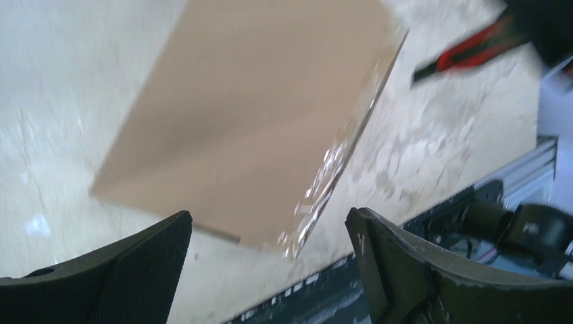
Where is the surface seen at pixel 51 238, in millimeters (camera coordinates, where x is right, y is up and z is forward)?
(-202, -62, 242)

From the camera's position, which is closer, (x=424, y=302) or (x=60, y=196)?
(x=424, y=302)

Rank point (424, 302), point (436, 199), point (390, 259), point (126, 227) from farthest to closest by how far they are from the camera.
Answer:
point (436, 199), point (126, 227), point (390, 259), point (424, 302)

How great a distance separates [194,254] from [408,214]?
0.31 metres

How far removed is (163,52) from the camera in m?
0.25

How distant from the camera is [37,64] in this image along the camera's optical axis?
217mm

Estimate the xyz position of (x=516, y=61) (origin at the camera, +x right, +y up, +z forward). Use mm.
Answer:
(387, 178, 492)

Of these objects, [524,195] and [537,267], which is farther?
[524,195]

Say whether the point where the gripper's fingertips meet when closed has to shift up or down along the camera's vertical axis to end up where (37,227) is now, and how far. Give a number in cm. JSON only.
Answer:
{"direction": "down", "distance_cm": 2.8}

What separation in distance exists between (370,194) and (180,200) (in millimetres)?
245

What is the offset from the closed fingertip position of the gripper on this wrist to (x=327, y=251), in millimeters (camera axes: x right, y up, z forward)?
(56, -90, 233)

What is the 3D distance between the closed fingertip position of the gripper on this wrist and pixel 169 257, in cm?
5.3

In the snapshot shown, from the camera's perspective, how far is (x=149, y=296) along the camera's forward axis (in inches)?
4.13

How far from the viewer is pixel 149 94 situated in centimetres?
25.4

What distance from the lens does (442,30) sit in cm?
39.9

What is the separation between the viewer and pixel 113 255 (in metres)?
0.09

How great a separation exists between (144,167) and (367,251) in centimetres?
21.6

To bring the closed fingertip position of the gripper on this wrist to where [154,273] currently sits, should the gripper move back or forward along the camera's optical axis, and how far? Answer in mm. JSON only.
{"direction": "back", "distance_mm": 40}

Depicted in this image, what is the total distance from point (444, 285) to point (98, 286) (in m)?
0.09

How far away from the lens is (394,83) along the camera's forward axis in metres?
0.38

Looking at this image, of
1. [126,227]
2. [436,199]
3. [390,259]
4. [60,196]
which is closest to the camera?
[390,259]

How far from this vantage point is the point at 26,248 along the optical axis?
23.5 centimetres

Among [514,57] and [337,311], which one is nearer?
[337,311]

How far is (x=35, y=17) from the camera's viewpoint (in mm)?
212

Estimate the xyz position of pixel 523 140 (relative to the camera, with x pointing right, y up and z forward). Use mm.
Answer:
(445, 46, 550)

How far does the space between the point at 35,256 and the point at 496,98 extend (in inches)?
25.22

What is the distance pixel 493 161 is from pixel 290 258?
0.42 metres
